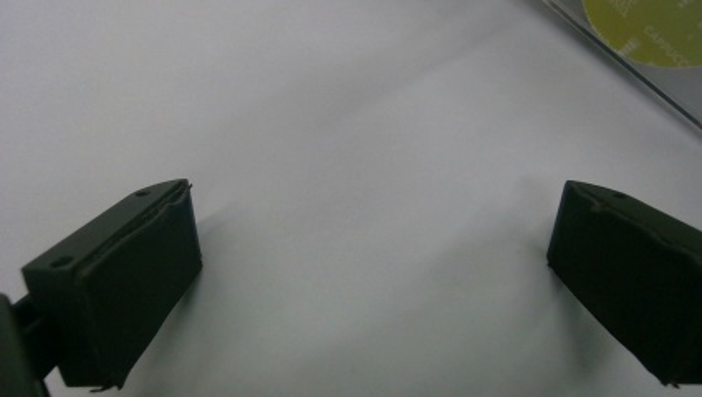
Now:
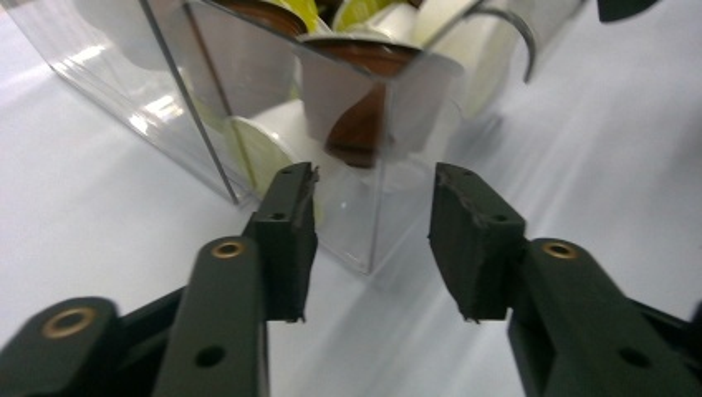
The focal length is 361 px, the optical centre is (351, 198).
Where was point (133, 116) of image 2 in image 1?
out of view
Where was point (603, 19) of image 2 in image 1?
moved
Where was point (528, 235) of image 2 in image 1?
out of view
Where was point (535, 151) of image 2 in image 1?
out of view
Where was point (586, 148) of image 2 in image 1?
out of view
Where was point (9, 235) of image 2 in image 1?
out of view
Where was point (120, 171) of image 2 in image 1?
out of view
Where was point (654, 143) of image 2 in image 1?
out of view
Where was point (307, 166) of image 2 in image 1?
on the gripper
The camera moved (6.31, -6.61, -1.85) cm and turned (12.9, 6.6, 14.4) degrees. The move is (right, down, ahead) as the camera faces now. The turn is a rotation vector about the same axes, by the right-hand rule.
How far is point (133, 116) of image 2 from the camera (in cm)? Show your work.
Same point in image 1: out of view, so can't triangulate
Depth by eye: about 21.7 cm
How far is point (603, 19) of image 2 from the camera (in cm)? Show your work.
Same point in image 1: it moved, so can't triangulate
Depth by eye: about 12.4 cm
